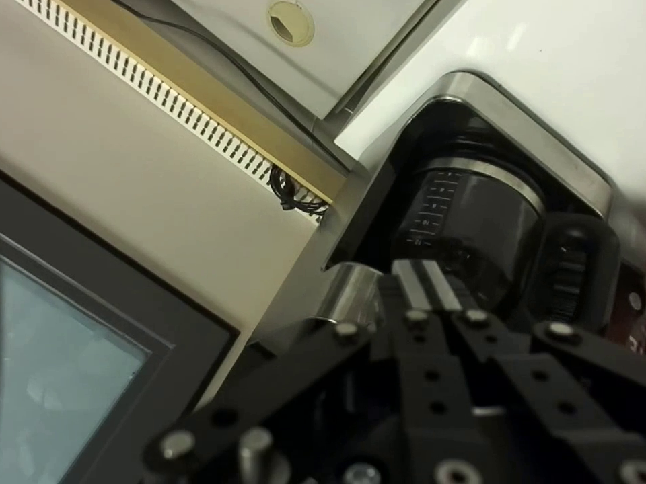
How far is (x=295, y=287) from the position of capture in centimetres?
41.8

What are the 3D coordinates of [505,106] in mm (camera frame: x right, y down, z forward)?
(153, -114, 416)

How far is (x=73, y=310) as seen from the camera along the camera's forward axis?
60.4cm

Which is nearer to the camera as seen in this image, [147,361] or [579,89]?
[579,89]

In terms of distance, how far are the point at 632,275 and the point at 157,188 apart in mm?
576

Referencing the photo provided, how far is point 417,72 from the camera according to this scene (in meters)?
0.454

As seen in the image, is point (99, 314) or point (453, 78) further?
point (99, 314)

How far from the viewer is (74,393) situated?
23.00 inches

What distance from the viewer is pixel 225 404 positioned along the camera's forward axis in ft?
0.312

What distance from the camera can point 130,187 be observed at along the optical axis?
659mm

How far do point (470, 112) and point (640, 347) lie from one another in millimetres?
297

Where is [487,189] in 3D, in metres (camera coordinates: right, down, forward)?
(0.134, -0.043, 0.402)

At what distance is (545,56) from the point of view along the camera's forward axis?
388 millimetres

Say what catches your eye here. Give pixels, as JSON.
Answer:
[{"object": "dark glass carafe", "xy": [467, 209]}]

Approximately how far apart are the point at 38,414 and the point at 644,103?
67.7 cm

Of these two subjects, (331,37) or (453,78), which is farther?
(331,37)

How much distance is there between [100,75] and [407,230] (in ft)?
1.722

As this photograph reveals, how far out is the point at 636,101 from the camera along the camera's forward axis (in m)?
0.383
